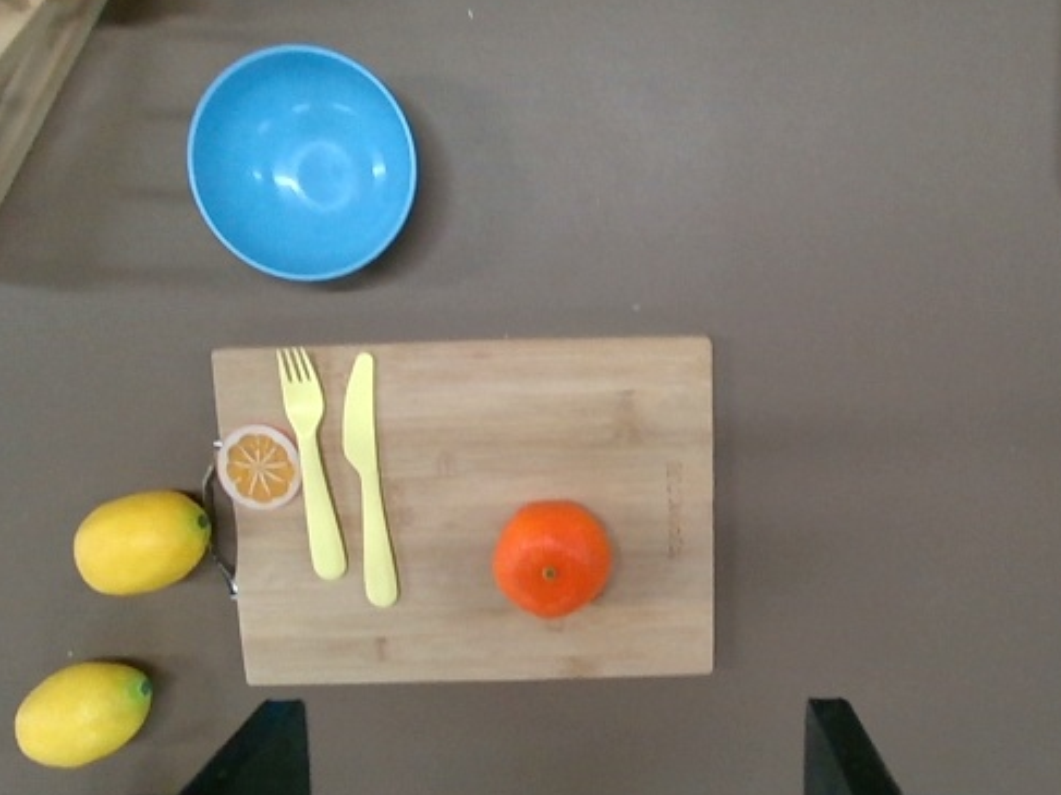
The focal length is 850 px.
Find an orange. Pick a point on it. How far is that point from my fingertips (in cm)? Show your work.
Where the fingertips would meet: pixel (559, 718), depth ≈ 16.4 cm
Orange: pixel (554, 558), depth ≈ 51.9 cm
Forward = object depth - fingertip depth = 51.9 - 16.4 = 35.5 cm
Right of the fingertips ≈ -2.5 cm
Down from the fingertips ≈ 3.6 cm
Distance = √(forward² + right² + down²) = √(35.5² + (-2.5)² + 3.6²) = 35.8 cm
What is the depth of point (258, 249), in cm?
51.3
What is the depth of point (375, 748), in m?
0.610
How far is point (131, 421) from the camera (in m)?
0.569
